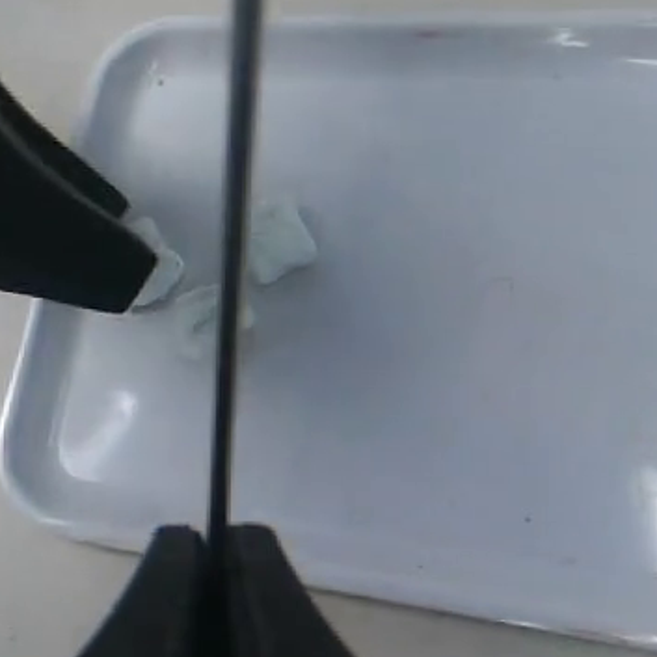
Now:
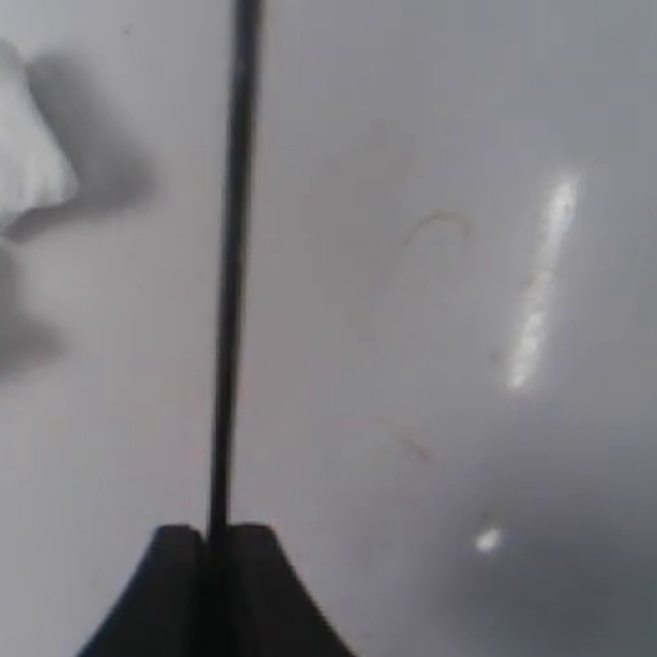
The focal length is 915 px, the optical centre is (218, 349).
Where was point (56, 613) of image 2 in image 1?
[276, 482]
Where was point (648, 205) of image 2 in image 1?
[605, 273]
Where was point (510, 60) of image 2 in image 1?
[537, 208]
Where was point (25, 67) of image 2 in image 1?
[298, 207]
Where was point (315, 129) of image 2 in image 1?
[440, 236]
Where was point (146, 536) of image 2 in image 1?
[334, 438]
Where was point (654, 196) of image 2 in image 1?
[608, 269]
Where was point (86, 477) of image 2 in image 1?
[303, 405]
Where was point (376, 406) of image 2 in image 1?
[467, 368]
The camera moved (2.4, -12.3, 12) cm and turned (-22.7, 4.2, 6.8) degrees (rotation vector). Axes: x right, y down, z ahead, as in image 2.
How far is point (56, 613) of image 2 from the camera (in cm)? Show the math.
In image 1: (276, 482)
Lens distortion: small
With the camera's turn undone = (276, 482) rotated by (22.7, -4.2, -6.8) degrees = (202, 110)
Disparity in y = 110 - 613 = -503 px
Pixels from centre = 110 - 349 = -239 px
Depth = (focal length · move down - pixels from centre · move ahead) / disparity = (915 · (-12.3) - (-239) · 12) / (-503) = (-11254.5 - (-2868)) / (-503) = -8386.5 / (-503) = 16.7 cm
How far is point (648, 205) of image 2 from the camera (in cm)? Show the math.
In image 1: (605, 273)
Lens distortion: small
With the camera's turn undone = (605, 273) rotated by (22.7, -4.2, -6.8) degrees = (537, -166)
Disparity in y = -166 - 205 = -371 px
Pixels from centre = -166 - 349 = -515 px
Depth = (focal length · move down - pixels from centre · move ahead) / disparity = (915 · (-12.3) - (-515) · 12) / (-371) = (-11254.5 - (-6180)) / (-371) = -5074.5 / (-371) = 13.7 cm
